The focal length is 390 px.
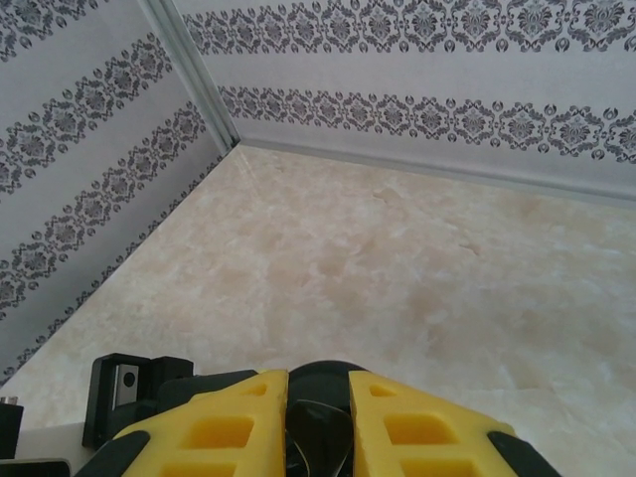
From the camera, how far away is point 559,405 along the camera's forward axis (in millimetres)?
350

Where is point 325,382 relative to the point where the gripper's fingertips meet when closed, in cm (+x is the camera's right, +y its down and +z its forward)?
(0.1, 0.1, 0.8)

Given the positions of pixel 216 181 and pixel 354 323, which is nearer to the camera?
pixel 354 323

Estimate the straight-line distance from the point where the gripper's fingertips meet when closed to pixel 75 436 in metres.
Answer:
0.118

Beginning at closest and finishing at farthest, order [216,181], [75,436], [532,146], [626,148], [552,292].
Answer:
1. [75,436]
2. [552,292]
3. [626,148]
4. [532,146]
5. [216,181]

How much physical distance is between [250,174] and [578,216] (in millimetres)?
516

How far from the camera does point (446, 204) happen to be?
1.779 ft

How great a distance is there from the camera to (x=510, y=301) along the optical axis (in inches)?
16.79

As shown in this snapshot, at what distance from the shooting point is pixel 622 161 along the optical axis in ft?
1.511

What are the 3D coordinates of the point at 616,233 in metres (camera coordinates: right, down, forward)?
(0.342, -0.011, 0.443)

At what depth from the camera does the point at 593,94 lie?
1.397 feet

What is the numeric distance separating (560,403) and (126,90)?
75.0 centimetres

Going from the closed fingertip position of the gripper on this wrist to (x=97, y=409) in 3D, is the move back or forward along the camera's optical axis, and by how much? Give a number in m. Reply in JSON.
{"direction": "forward", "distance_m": 0.061}

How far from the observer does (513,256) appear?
461 millimetres

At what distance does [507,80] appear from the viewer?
46.4cm

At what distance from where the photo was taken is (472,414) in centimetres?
6.9

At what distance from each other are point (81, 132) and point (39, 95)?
0.245 feet

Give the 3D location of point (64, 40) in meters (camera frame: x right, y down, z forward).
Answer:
(-0.375, -0.299, 0.571)

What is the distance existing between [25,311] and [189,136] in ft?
1.381

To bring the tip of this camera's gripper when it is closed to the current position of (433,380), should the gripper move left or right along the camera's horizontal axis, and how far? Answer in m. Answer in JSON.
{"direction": "right", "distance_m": 0.117}

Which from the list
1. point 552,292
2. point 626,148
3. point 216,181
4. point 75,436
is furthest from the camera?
point 216,181

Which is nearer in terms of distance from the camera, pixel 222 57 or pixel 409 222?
pixel 409 222

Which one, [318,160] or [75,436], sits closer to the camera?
[75,436]

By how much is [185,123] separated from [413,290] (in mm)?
566

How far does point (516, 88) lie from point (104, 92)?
61.5 cm

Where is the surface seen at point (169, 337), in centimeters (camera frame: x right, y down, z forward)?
(-20.1, 12.8, 52.7)

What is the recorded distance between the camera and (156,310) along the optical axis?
0.565 metres
